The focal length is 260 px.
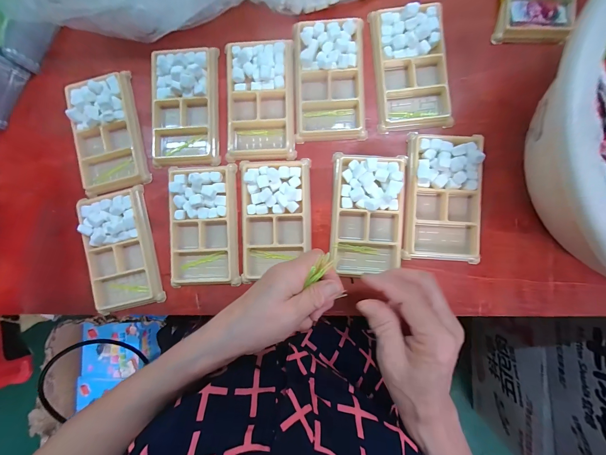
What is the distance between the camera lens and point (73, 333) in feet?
2.30

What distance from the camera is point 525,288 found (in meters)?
0.28

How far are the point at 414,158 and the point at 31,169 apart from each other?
44.7 centimetres

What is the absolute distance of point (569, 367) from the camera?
0.57 metres

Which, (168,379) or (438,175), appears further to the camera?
(438,175)

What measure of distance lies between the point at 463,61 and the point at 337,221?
23.7cm

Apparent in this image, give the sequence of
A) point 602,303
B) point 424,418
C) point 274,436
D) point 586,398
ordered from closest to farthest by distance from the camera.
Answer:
1. point 274,436
2. point 424,418
3. point 602,303
4. point 586,398

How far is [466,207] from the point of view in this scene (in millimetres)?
288

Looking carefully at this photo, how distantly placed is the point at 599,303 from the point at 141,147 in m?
0.53

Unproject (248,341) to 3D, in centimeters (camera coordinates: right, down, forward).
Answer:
(-4.0, 8.5, 19.6)

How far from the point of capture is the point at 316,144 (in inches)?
11.87

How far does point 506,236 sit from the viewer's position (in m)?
0.28

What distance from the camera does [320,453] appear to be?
0.17 meters

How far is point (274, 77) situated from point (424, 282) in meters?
0.26

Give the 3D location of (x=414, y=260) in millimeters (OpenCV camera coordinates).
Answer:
(124, 37, 290)

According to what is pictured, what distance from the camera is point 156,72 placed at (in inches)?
11.77

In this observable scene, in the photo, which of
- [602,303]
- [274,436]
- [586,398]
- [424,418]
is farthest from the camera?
[586,398]

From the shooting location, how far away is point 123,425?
203mm

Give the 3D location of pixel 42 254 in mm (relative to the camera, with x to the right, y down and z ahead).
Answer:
(-310, 32, 312)

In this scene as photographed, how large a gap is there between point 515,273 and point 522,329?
0.59m

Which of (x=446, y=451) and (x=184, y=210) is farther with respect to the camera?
(x=184, y=210)

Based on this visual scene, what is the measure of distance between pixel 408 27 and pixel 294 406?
0.38 metres
